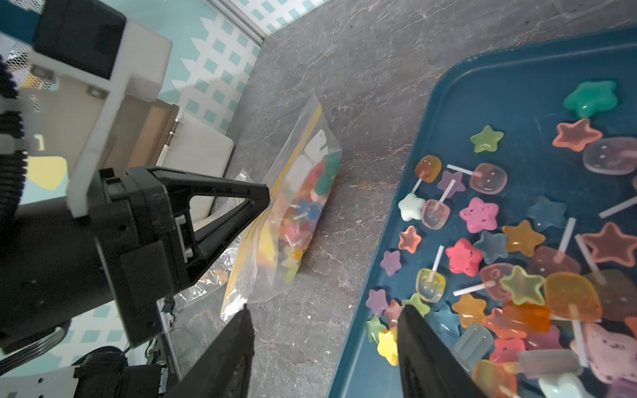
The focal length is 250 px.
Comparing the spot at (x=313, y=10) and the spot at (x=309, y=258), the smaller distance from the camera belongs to the spot at (x=309, y=258).
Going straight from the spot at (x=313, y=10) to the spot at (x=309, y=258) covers 50 cm.
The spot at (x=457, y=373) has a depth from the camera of 7 cm.
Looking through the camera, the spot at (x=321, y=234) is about 31 cm away.
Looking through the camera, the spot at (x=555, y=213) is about 16 cm away.
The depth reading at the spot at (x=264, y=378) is 31 cm.
